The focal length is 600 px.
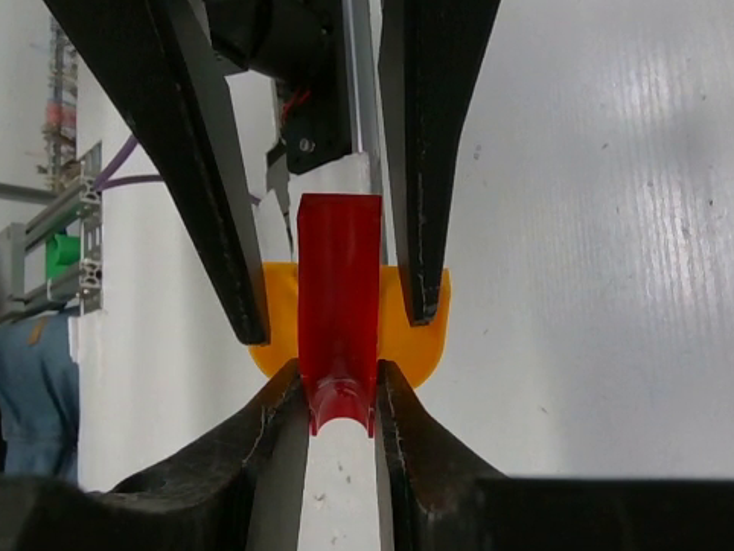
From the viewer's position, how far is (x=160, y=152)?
0.316ft

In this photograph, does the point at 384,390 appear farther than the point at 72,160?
No

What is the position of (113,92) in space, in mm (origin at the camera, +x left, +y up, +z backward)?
(38, 27, -90)

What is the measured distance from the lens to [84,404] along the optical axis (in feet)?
2.690

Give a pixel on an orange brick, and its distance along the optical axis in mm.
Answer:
(425, 343), 140 mm

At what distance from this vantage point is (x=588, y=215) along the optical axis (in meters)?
0.326

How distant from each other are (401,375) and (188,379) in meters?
0.550

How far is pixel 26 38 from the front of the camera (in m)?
2.139

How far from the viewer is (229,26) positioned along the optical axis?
1.345 feet

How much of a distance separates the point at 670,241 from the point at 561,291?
0.063m

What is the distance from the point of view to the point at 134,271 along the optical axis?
2.438 feet

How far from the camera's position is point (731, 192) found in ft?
0.910

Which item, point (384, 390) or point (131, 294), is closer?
point (384, 390)

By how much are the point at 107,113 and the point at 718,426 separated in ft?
2.675

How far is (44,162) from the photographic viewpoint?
6.642 feet

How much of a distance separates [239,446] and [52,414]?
96.1 centimetres

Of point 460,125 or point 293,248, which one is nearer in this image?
point 460,125

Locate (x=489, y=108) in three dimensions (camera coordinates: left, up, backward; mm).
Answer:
(-77, 104, -379)
